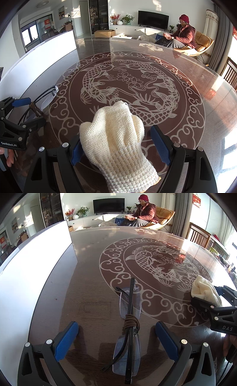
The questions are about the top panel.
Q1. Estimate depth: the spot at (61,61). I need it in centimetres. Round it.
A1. 29cm, roughly.

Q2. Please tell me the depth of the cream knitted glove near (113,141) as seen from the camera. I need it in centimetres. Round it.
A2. The depth is 8cm.

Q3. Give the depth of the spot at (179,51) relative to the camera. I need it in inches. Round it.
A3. Approximately 44in.

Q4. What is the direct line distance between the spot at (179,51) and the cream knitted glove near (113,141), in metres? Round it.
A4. About 1.69m.

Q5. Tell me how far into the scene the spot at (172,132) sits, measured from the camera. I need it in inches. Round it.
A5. I'd say 5in.

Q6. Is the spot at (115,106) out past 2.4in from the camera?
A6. Yep

